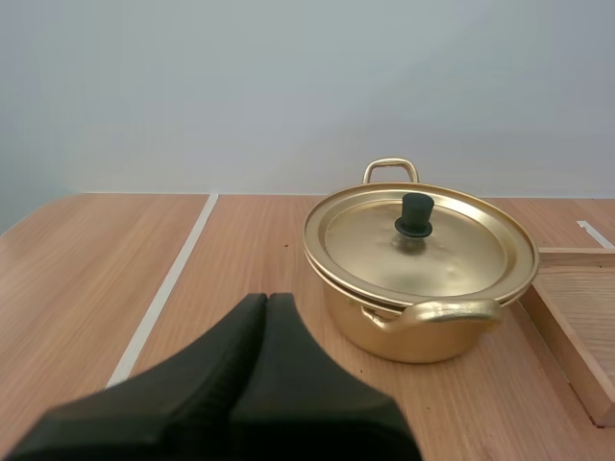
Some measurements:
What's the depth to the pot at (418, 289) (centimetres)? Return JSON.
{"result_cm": 23.6}
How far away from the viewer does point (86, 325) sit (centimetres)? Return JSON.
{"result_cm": 30.7}
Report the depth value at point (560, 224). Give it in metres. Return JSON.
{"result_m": 0.437}
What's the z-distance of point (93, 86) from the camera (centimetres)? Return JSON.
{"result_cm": 43.7}
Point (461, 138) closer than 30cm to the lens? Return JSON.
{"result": false}
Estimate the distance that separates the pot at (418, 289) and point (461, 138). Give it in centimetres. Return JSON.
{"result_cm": 28.7}
